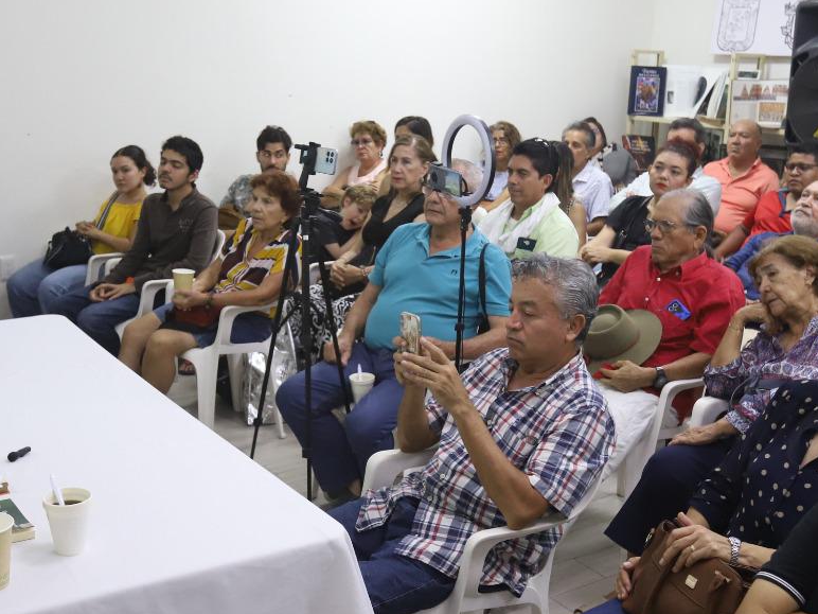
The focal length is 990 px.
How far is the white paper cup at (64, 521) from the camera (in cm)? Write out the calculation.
Edge pixels: (67, 487), (67, 556)
Actual size ≈ 11.2 cm
Size in pixels = 556 − 487 = 69 px
Distance = focal length × actual size ÷ size in pixels = 990 × 11.2 ÷ 69 = 160.7 cm
